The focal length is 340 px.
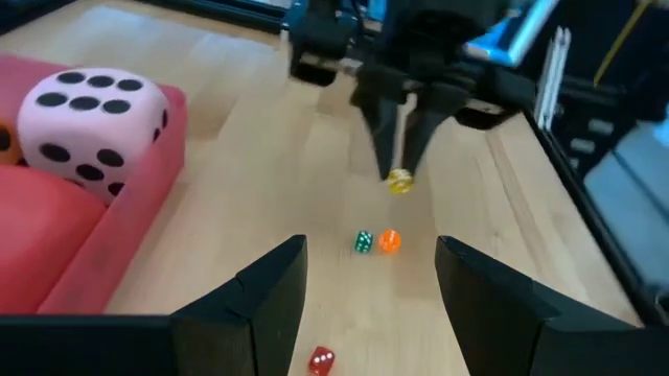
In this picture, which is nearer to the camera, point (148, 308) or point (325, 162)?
point (148, 308)

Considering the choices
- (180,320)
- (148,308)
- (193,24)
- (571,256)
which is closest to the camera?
(180,320)

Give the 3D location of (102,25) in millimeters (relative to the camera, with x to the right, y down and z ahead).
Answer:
(-314, -223, 448)

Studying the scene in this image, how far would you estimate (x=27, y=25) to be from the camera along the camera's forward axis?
40.6cm

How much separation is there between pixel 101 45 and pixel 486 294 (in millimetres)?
511

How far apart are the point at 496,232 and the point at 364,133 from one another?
0.184 m

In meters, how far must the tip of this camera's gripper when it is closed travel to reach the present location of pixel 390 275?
0.178

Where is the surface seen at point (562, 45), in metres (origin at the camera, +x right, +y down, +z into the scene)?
(0.340, -0.221, 0.505)

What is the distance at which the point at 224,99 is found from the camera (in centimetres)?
39.2

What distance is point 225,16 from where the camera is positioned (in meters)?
0.539

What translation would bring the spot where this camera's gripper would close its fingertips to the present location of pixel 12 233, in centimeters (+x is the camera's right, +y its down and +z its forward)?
(-15.2, -0.1, 3.6)

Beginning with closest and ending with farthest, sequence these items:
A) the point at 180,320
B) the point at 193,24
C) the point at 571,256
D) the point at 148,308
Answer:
the point at 180,320 < the point at 148,308 < the point at 571,256 < the point at 193,24

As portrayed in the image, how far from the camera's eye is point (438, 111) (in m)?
0.251

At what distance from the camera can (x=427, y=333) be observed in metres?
0.249

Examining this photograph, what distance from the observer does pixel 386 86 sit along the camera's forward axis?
24.9 cm

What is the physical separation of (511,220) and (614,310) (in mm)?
116

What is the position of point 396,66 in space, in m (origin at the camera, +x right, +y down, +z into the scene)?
(0.043, -0.092, 0.246)

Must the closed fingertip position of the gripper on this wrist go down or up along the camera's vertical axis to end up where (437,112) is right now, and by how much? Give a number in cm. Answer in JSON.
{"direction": "up", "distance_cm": 7.8}

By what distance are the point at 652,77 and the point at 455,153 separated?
1.650ft

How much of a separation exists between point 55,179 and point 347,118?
0.306 m

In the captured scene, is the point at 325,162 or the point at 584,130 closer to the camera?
the point at 325,162

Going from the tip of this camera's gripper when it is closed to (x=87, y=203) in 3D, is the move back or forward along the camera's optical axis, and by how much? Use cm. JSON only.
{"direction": "forward", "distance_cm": 6.9}

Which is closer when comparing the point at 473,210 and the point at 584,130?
the point at 473,210

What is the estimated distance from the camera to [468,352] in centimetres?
8.4

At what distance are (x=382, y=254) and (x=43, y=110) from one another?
25.9 centimetres

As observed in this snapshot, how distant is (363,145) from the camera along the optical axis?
0.392m

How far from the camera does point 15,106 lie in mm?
235
